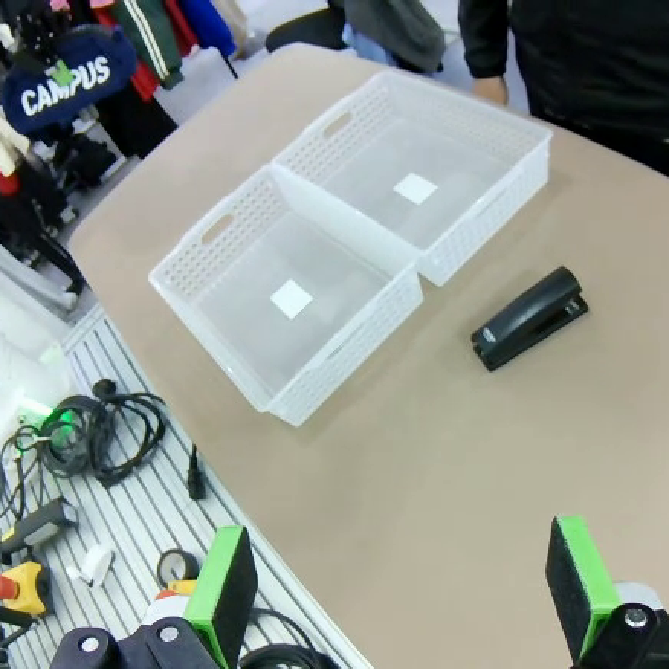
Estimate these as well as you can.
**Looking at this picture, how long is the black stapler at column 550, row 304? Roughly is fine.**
Roughly 11 cm

